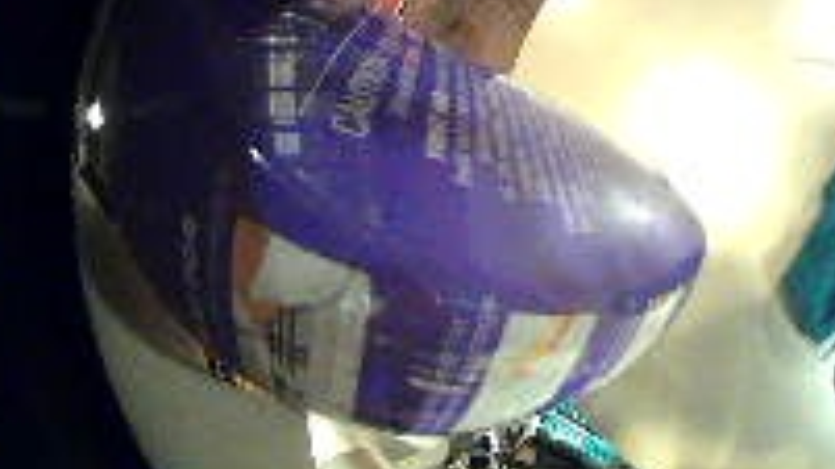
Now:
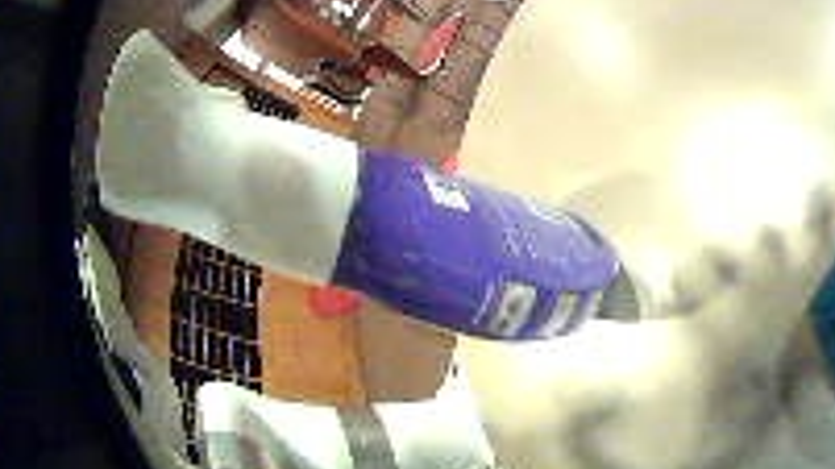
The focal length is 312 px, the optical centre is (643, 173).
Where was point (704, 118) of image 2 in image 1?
[722, 153]
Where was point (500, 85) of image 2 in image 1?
[533, 84]
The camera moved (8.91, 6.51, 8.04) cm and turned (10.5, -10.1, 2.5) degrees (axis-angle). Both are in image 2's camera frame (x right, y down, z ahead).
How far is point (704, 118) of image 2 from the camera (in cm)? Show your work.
Match in image 1: (722, 153)
Lens distortion: small
Corrected for the turn = (722, 153) rotated by (-10.5, 10.1, -2.5) degrees = (785, 206)
Parallax in y = 206 - 118 = 88 px
Pixels from centre = 206 - 173 = 33 px
Depth = (focal length * move down - pixels from centre * move ahead) / parallax = (312 * 6.51 - 33 * 8.04) / 88 = (2031.12 - 265.32) / 88 = 1765.8 / 88 = 20.1 cm
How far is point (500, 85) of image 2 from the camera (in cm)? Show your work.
Match in image 1: (533, 84)
Lens distortion: too large to triangulate
Estimated depth: about 33.1 cm
